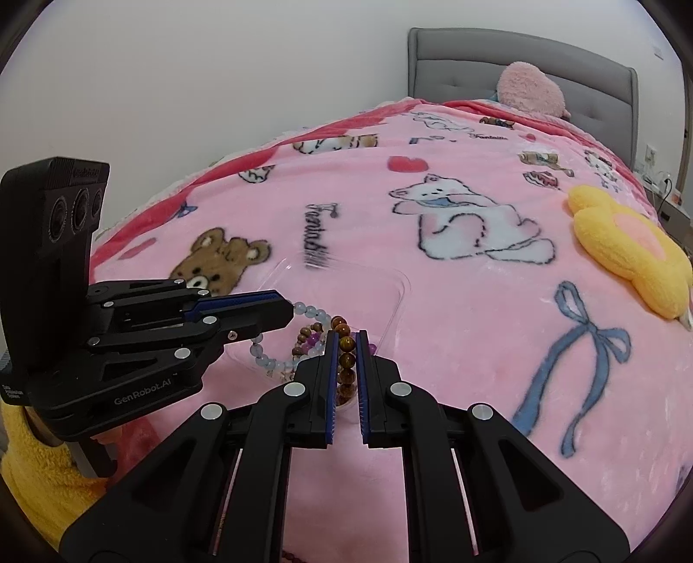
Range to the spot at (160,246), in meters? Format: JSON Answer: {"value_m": 0.384}
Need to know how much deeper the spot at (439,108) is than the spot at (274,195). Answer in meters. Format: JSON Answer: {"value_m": 0.607}
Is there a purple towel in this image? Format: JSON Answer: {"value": false}
